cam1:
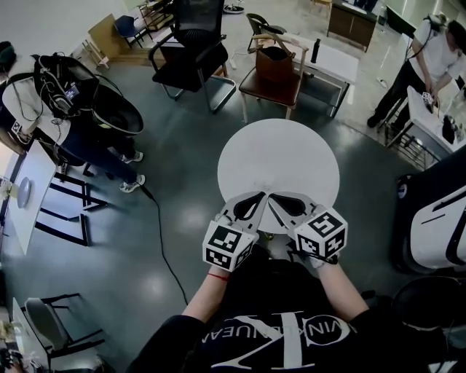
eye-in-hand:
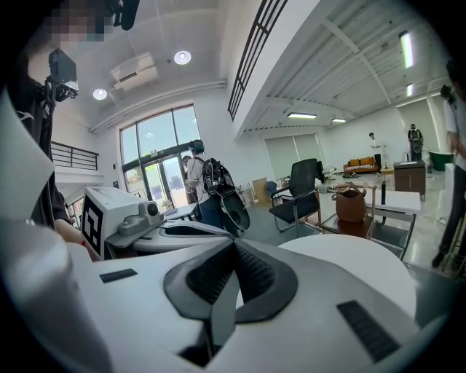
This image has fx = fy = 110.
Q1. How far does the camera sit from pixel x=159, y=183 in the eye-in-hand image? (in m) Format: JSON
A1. {"estimate_m": 3.81}

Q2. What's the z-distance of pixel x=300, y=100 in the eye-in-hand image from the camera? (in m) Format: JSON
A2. {"estimate_m": 2.21}

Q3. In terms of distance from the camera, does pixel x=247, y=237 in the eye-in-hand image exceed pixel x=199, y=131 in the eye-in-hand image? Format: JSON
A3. {"estimate": false}

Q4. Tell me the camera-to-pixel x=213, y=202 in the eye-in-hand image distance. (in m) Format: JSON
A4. {"estimate_m": 1.21}

